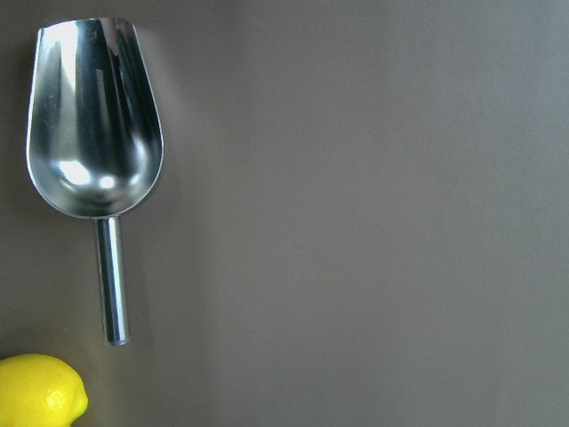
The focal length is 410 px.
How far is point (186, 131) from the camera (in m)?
0.327
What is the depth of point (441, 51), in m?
0.315
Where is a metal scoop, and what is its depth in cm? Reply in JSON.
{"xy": [93, 147], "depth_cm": 30.5}
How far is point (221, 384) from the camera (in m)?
0.375
